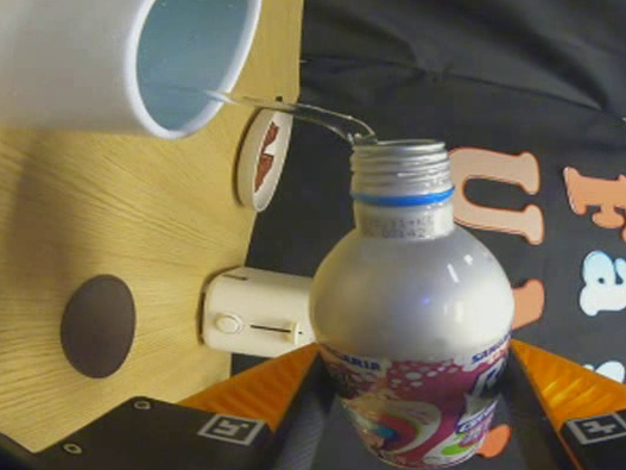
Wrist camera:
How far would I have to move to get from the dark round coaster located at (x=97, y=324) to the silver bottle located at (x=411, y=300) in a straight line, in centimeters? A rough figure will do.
23 centimeters.

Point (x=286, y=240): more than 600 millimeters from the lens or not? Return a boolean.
True

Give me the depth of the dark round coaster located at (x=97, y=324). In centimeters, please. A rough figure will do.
24 centimeters.

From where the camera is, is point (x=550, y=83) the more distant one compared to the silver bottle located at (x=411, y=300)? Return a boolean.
True

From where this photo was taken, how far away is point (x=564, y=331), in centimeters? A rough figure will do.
81 centimeters.

